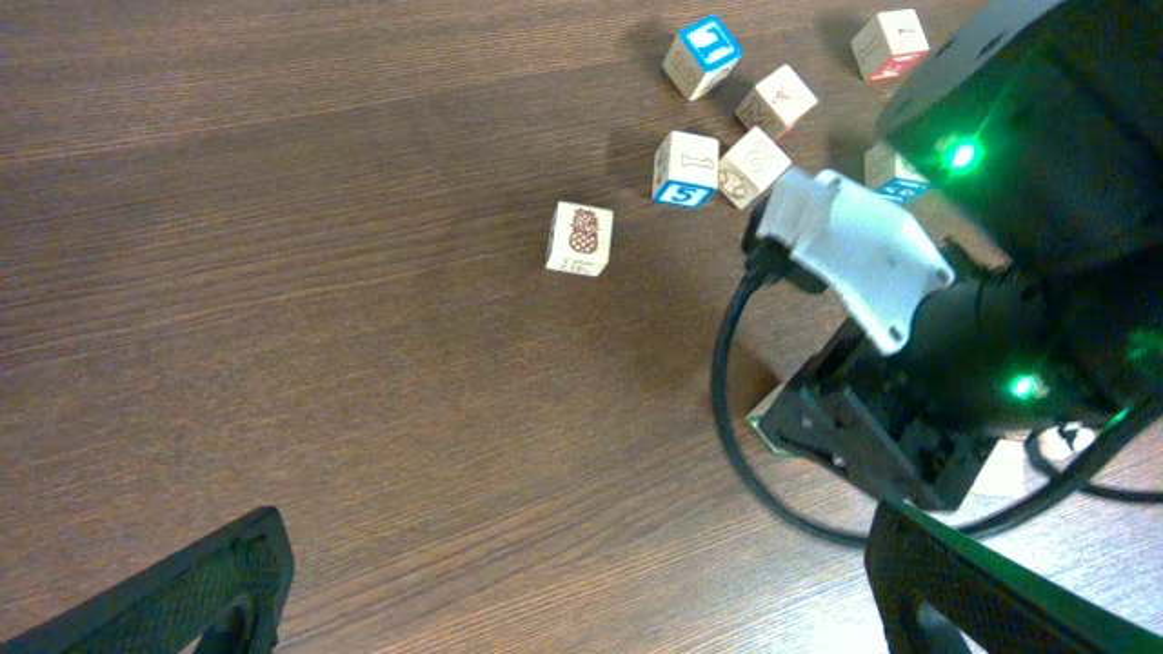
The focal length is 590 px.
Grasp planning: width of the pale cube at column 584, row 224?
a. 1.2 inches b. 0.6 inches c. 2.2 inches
a
